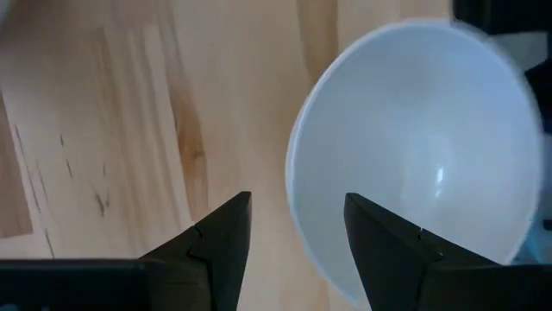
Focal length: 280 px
### how far left right up down to get on the white bowl at [417, 135]
Roughly is fine. Say it as you would aloud.
Right: nine centimetres / up: zero centimetres

### In the approach direction, what's the distance between the fingertips and the white bowl at [417, 135]? Roughly is fine. Say it as you would aloud.
Nine centimetres

